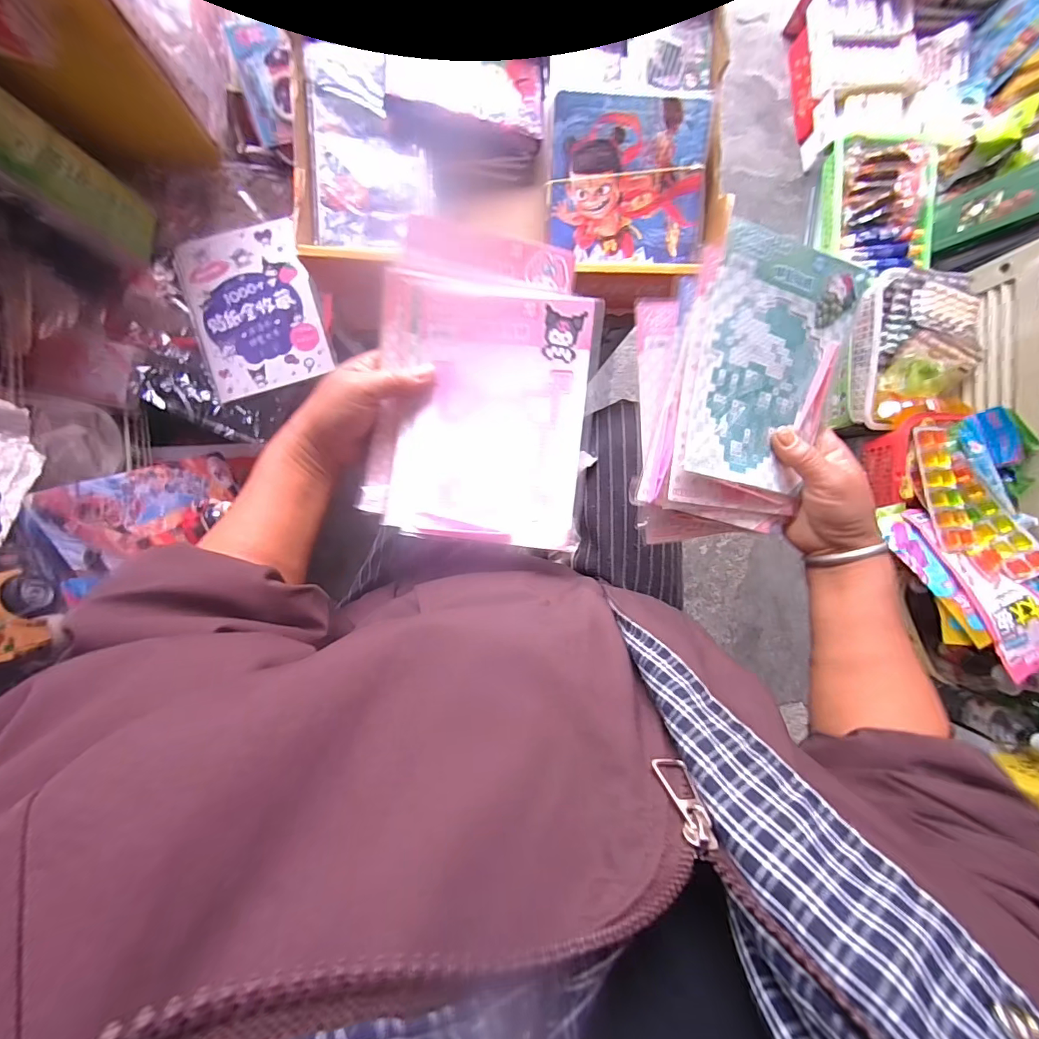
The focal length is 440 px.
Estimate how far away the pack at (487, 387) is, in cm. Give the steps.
Edge pixels: (495, 235), (460, 539)
Real size ≈ 23.0 cm
Apparent size = √((495 - 460)² + (539 - 235)²) = 306 px
Distance = focal length · real size / apparent size = 440 · 23.0 / 306 = 33.1 cm
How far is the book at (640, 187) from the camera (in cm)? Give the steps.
Edge pixels: (624, 93), (624, 263)
Real size ≈ 15.8 cm
Apparent size = 263 - 93 = 170 px
Distance = focal length · real size / apparent size = 440 · 15.8 / 170 = 40.9 cm
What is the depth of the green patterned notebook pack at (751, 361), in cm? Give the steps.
Edge pixels: (761, 225), (662, 542)
Real size ≈ 25.5 cm
Apparent size = √((761 - 662)² + (542 - 225)²) = 332 px
Distance = focal length · real size / apparent size = 440 · 25.5 / 332 = 33.8 cm
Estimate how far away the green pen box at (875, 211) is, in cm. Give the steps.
Edge pixels: (878, 137), (878, 271)
Real size ≈ 25.5 cm
Apparent size = 271 - 137 = 134 px
Distance = focal length · real size / apparent size = 440 · 25.5 / 134 = 83.7 cm
